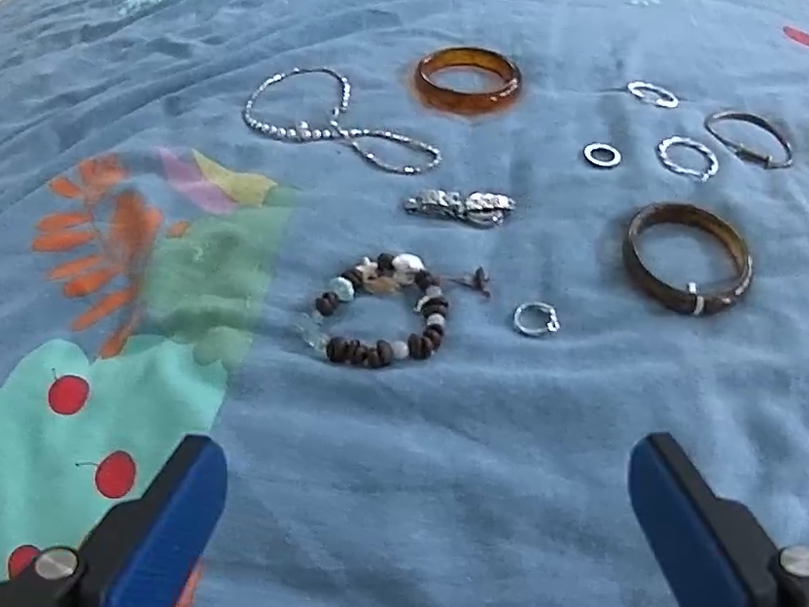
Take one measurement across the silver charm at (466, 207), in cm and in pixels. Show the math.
Real span ≈ 5.8 cm
Edge pixels: (405, 203), (510, 211)
Span in pixels = √((510 − 405)² + (211 − 203)²) = 105 px
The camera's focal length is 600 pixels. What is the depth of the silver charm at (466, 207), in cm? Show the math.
Depth = focal length × real span / span in pixels = 600 × 5.8 / 105 = 33.1 cm
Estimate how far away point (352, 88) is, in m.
0.394
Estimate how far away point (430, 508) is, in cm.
21.2
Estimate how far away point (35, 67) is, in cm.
45.5
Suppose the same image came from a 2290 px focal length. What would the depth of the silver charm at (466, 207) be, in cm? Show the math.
Depth = focal length × real span / span in pixels = 2290 × 5.8 / 105 = 126.5 cm
